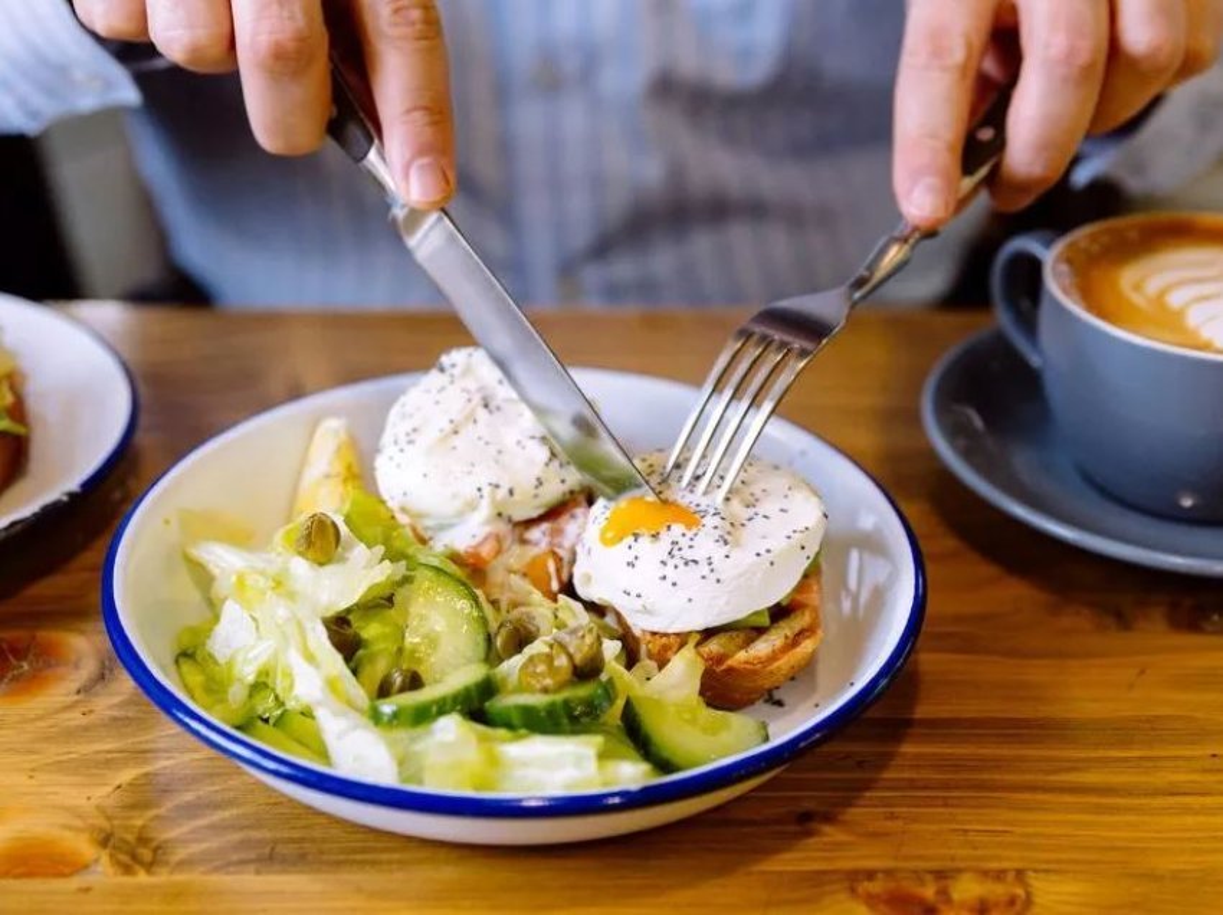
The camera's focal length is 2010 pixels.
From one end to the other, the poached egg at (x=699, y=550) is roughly 73 mm.
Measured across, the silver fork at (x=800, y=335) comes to 21 mm.
